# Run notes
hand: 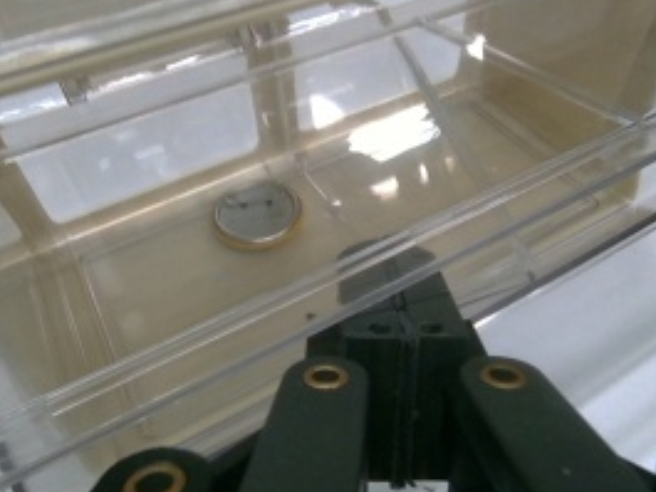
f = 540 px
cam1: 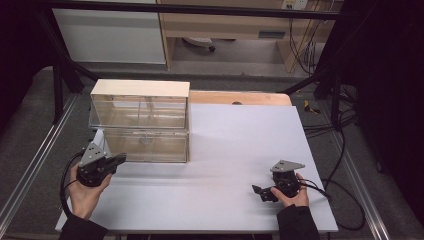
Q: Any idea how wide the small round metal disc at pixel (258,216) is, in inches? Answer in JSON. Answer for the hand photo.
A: {"estimate_in": 1.6}
